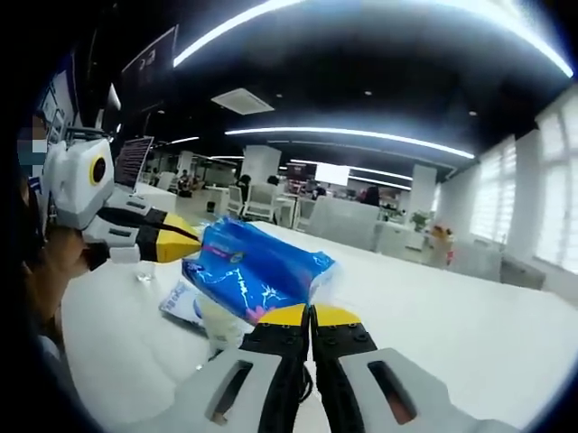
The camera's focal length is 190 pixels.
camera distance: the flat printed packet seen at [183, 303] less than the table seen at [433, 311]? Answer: yes
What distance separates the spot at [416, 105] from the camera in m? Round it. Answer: It's 2.2 m away.
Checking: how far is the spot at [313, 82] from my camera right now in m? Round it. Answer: Around 2.3 m.
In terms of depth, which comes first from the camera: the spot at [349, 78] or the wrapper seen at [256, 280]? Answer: Looks like the wrapper seen at [256, 280].
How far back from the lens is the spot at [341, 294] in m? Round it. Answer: Approximately 0.5 m.
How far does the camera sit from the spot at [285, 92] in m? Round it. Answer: Close to 2.6 m.
